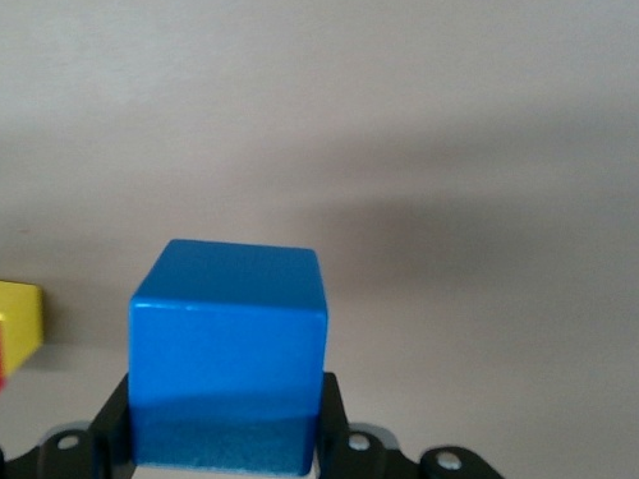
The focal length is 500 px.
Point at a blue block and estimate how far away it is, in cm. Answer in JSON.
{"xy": [229, 319], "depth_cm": 12.6}
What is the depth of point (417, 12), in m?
0.296
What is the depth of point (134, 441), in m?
0.134
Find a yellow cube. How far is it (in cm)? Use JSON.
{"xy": [10, 304], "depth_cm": 33.3}
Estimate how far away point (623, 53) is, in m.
0.292
